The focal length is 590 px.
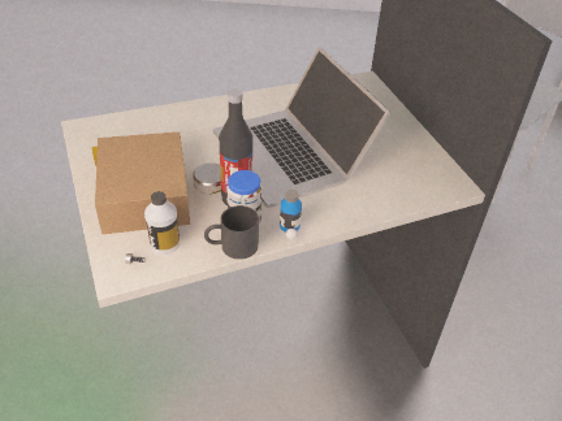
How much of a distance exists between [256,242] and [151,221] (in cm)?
22.8

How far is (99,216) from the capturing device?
130.7cm

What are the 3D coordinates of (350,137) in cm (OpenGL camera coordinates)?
(17.9, 18.9, -149.1)

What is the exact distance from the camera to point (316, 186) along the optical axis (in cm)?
146.9

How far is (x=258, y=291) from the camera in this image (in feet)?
7.50

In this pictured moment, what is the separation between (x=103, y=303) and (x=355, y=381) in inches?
42.42

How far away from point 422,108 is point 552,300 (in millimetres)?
1129

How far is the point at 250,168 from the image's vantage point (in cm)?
135.7

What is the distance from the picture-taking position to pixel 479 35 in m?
1.36

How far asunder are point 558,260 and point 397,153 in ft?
4.18

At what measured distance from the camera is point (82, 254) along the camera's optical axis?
2.40m

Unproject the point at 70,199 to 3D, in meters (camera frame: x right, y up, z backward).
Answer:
(-0.903, 0.050, -2.620)

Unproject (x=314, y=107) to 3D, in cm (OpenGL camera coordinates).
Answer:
(9.2, 28.5, -160.7)

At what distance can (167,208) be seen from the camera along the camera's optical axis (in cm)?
124.2

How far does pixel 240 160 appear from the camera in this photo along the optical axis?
4.330ft

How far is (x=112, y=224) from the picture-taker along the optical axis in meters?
1.33

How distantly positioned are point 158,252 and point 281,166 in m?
0.40
